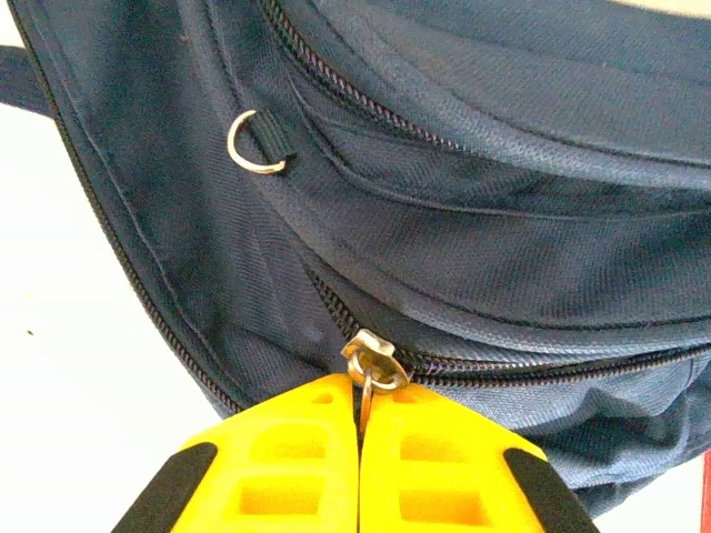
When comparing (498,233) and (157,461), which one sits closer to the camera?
(498,233)

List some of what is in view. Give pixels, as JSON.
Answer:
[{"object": "metal D-ring", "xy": [258, 142]}]

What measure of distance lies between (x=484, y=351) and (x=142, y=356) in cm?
13.6

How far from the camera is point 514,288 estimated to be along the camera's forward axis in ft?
0.305

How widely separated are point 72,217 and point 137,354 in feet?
0.190

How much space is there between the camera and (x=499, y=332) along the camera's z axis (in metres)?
0.087

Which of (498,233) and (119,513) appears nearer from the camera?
(498,233)

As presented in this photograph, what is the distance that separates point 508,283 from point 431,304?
18 millimetres

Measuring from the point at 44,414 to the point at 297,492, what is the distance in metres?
0.143

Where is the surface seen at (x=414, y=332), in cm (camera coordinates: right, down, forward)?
(1.2, 1.4, 8.9)

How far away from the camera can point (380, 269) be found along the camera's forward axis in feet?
0.302

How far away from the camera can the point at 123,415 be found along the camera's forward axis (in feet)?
0.537

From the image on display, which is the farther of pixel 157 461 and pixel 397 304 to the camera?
pixel 157 461

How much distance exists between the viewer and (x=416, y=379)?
0.091m

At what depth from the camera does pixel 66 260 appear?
0.531 ft

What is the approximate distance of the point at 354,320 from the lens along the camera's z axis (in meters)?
0.091

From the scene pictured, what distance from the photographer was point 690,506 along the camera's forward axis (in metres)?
0.281

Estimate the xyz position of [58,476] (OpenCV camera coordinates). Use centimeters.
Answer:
(-10.6, 7.6, 15.4)
